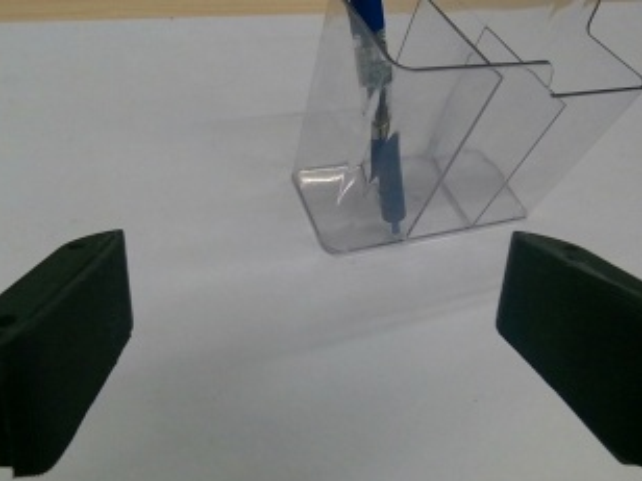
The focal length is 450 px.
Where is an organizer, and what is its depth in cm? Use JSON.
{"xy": [505, 88], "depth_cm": 15.6}
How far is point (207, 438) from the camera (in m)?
0.165
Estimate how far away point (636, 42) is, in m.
0.404
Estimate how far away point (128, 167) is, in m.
0.235
